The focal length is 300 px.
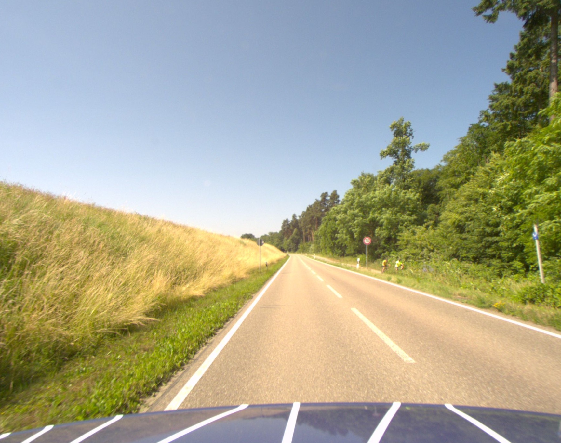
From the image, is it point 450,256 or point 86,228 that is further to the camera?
point 450,256

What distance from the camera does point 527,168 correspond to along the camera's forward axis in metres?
10.3

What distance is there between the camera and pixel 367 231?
130ft

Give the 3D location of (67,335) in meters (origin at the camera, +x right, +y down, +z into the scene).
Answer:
(-4.11, 2.23, 5.78)

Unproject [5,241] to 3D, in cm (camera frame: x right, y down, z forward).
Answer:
(-647, 51, 741)

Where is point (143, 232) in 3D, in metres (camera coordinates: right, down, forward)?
(-6.97, 0.65, 15.74)

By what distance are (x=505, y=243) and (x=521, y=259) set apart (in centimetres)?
253

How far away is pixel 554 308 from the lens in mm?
6790

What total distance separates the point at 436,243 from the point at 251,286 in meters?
23.5

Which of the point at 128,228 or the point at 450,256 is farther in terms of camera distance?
the point at 450,256

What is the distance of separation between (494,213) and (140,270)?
2277 centimetres

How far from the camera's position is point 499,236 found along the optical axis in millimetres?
20664

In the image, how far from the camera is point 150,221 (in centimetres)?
2168

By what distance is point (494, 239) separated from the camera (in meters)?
19.9

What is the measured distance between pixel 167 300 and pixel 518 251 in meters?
21.2

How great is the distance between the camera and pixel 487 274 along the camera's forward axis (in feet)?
64.3

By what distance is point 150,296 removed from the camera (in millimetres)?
7875

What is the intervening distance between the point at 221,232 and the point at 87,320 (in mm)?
35320

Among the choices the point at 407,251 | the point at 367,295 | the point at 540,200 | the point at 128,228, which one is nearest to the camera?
the point at 540,200

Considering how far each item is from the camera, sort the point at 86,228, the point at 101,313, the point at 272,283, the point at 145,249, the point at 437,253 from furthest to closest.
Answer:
the point at 437,253, the point at 272,283, the point at 145,249, the point at 86,228, the point at 101,313

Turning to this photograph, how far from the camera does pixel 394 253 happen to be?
3638cm

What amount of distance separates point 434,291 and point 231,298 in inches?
279

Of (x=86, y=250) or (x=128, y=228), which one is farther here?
(x=128, y=228)
